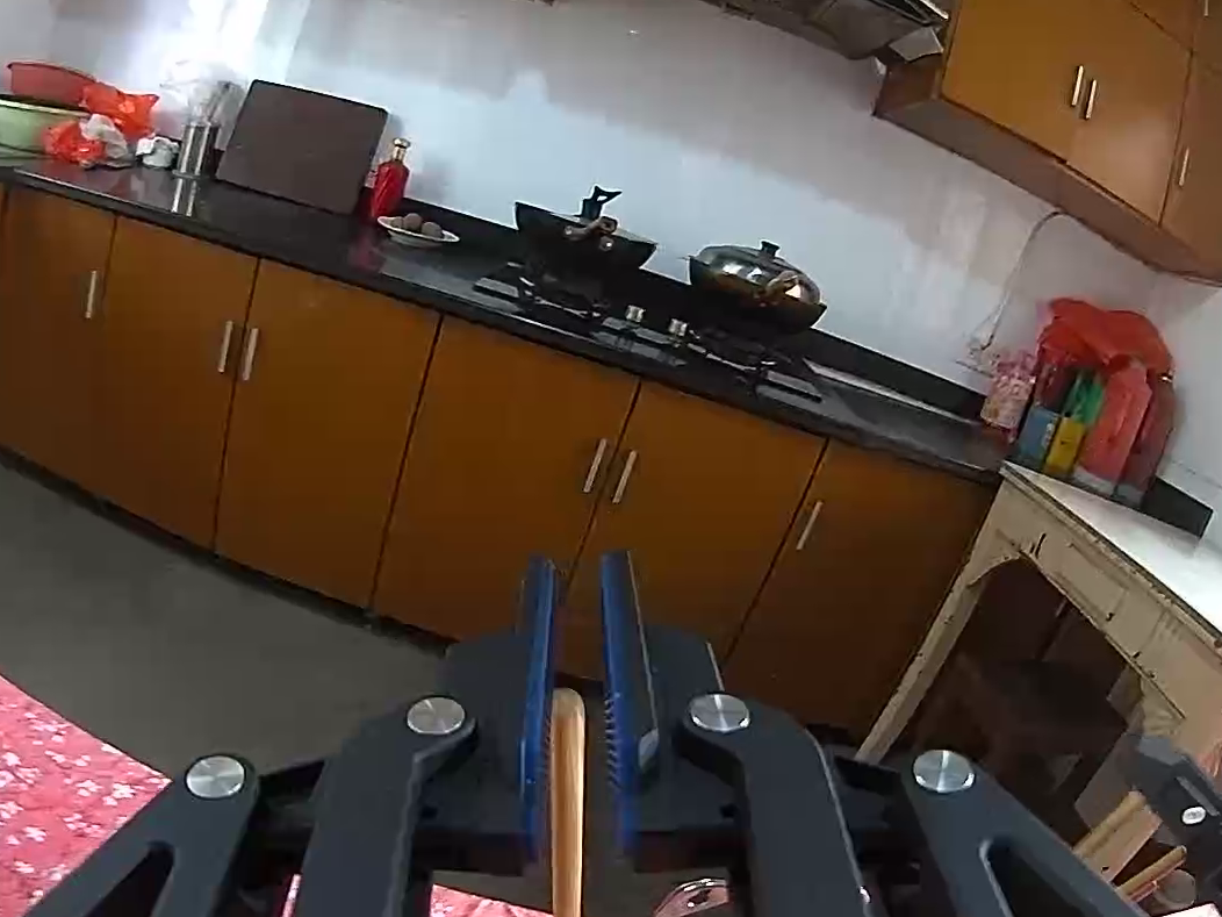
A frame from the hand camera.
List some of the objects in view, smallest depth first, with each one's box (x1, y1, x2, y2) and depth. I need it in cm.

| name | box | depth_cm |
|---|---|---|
| steel pot with lid | [689, 241, 826, 330] | 143.0 |
| black gas stove | [474, 263, 831, 408] | 143.6 |
| red plastic bag | [42, 121, 105, 165] | 144.1 |
| red plastic bag | [1043, 298, 1172, 374] | 158.8 |
| red plastic bag | [80, 81, 159, 142] | 160.5 |
| dark cutting board | [217, 80, 388, 214] | 168.2 |
| red bottle | [365, 138, 410, 222] | 169.2 |

